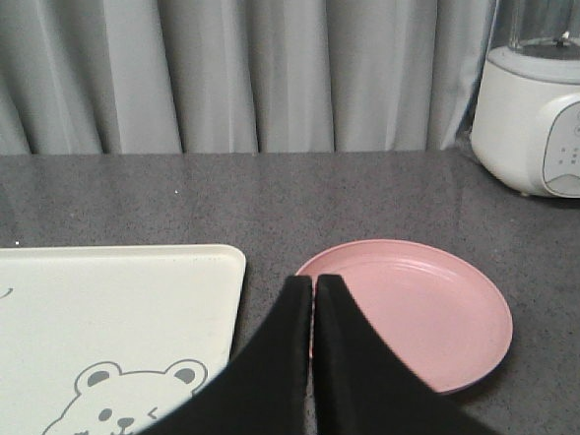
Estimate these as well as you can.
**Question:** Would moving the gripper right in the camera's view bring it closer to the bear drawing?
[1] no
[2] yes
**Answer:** [1]

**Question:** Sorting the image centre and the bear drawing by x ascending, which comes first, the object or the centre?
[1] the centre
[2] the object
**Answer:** [2]

